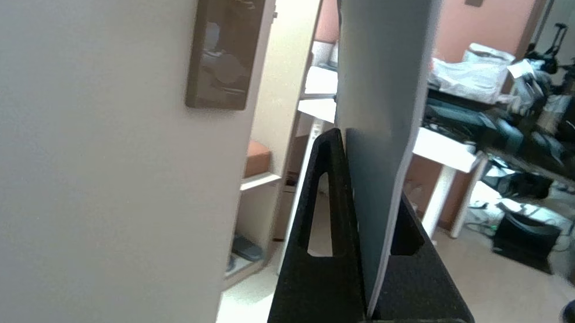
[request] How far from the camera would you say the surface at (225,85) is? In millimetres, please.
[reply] 450 mm.
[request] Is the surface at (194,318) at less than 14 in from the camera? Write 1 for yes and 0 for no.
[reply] 0
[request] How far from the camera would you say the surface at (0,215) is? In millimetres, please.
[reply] Its depth is about 384 mm.
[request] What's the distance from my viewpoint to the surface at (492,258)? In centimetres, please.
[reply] Its depth is about 191.0 cm.
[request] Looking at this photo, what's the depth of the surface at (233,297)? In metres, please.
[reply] 1.386 m, roughly.
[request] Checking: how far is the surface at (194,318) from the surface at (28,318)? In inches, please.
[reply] That's roughly 9.1 in.
